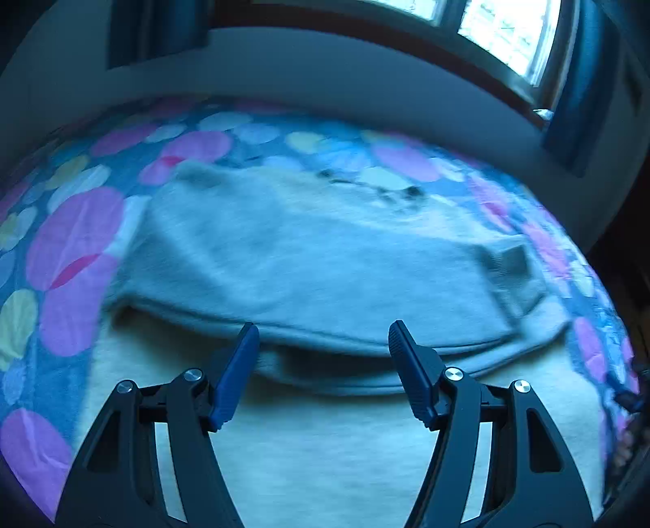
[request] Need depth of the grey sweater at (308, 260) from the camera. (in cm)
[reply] about 21 centimeters
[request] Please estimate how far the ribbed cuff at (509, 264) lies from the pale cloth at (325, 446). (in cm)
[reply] about 28 centimeters
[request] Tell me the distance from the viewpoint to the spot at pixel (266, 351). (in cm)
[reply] about 14 centimeters
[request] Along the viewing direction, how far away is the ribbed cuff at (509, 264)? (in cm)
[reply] about 24 centimeters
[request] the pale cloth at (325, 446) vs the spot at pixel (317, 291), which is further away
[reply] the spot at pixel (317, 291)
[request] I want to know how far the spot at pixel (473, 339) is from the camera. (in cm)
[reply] about 18 centimeters
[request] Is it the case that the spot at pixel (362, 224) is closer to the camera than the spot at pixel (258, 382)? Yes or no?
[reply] no
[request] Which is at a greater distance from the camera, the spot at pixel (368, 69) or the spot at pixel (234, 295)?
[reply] the spot at pixel (368, 69)
